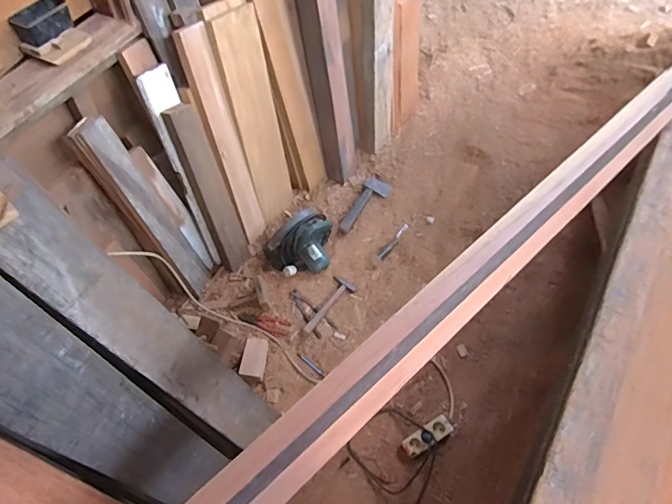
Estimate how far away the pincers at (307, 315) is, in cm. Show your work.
Opposite edges: (290, 293), (322, 336)
Actual size ≈ 19.3 cm
Size in the image = √((322 − 290)² + (336 − 293)²) = 54 px
Focal length ≈ 460 px
Depth = focal length × actual size ÷ size in the image = 460 × 19.3 ÷ 54 = 164.4 cm
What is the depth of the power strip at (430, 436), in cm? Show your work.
Opposite edges: (404, 453), (450, 422)
Actual size ≈ 17.2 cm
Size in the image = √((450 − 404)² + (453 − 422)²) = 55 px
Depth = focal length × actual size ÷ size in the image = 460 × 17.2 ÷ 55 = 143.9 cm
